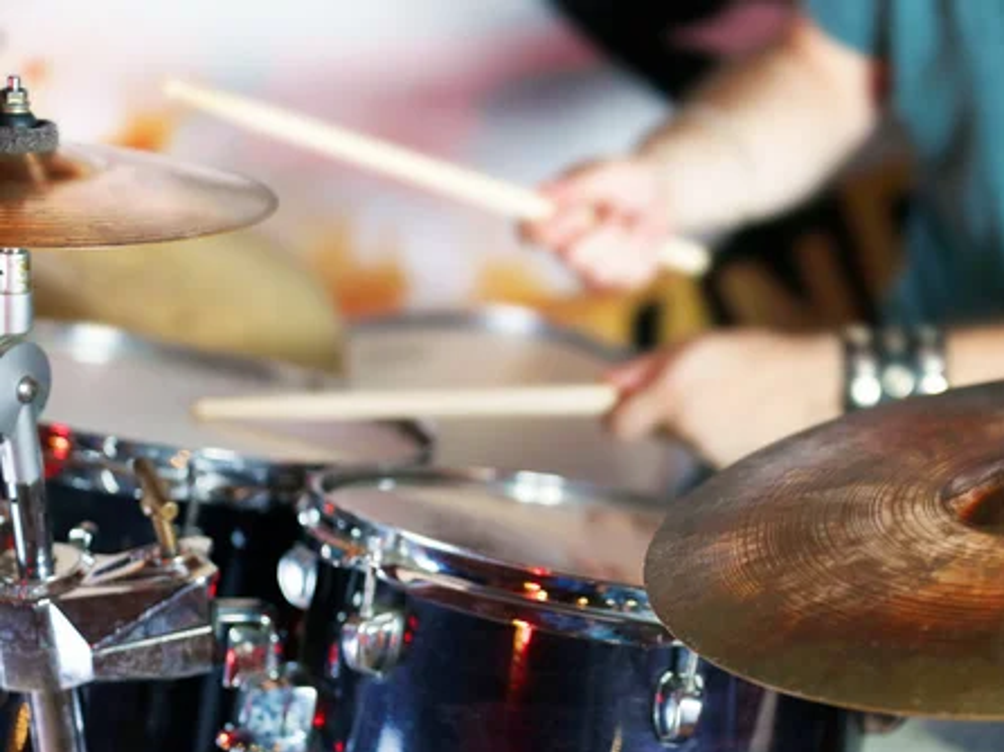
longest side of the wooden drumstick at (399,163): 39cm
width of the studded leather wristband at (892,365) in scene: 5cm
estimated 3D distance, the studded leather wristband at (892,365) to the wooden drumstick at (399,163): 37cm
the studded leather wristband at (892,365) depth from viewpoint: 183cm
